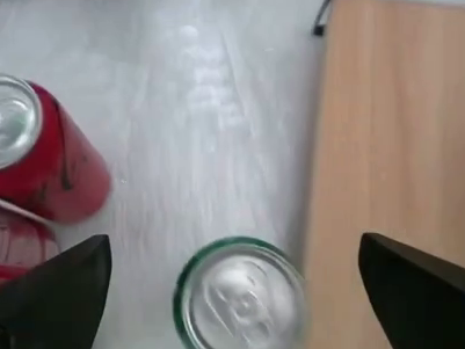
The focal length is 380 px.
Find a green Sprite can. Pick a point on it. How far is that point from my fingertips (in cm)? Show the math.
Where the fingertips would meet: at (236, 260), depth ≈ 10.9 cm
Green Sprite can: at (239, 296), depth ≈ 16.1 cm
Ahead = object depth - fingertip depth = 16.1 - 10.9 = 5.2 cm
Right of the fingertips ≈ 0.7 cm
Down from the fingertips ≈ 2.4 cm
Total distance = √(ahead² + right² + down²) = √(5.2² + 0.7² + 2.4²) = 5.8 cm
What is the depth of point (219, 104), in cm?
31.9
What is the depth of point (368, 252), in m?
0.103
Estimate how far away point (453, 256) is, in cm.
24.0
